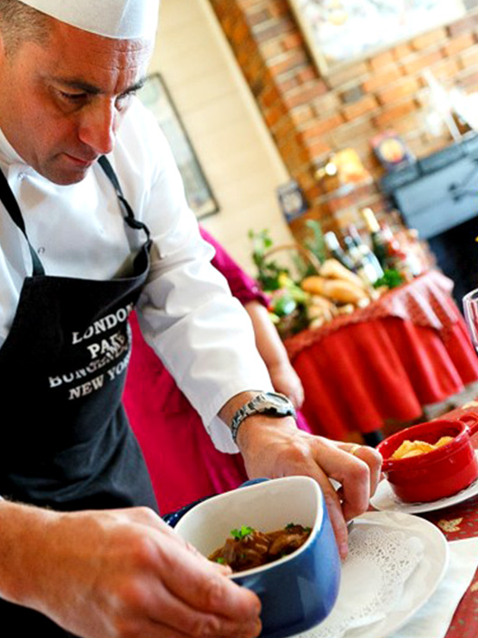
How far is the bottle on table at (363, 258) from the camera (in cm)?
380.5
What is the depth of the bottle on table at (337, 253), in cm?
389.8
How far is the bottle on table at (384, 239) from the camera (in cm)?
393.4
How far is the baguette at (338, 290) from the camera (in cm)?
358.0
